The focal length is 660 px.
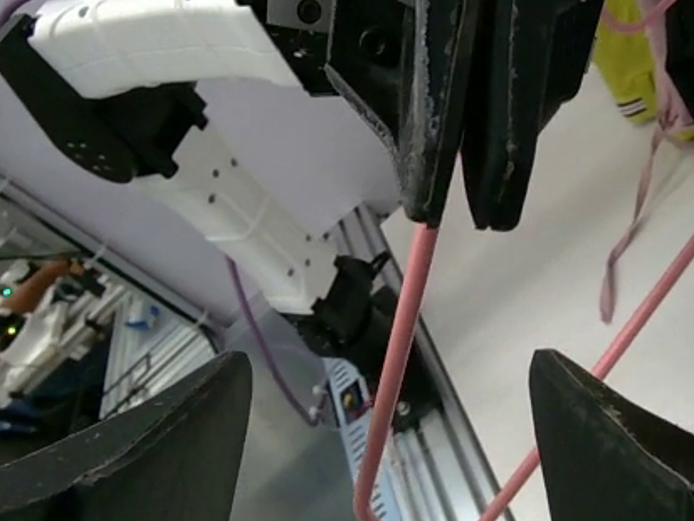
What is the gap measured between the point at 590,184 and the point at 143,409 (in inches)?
24.44

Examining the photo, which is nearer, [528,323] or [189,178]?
[189,178]

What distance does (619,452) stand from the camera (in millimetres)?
87

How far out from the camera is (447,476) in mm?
568

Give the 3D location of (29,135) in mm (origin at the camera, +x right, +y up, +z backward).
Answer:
(-380, 150, -825)

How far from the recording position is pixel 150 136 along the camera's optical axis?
1.515 feet

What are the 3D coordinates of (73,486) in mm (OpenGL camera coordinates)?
(-30, -25, -75)

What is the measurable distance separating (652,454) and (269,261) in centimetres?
49.3

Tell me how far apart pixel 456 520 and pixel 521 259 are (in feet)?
0.868

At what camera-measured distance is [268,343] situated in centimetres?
91.2

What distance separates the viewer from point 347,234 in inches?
36.86

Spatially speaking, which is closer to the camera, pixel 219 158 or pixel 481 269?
pixel 219 158

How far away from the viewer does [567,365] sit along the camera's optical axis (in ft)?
0.410

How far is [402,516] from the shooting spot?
1.896 feet

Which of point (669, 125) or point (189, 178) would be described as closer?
point (189, 178)

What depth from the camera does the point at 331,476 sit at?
67.7 centimetres

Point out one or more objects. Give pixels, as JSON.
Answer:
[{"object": "hanger wire", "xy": [400, 338]}]

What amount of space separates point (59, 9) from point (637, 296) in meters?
0.464
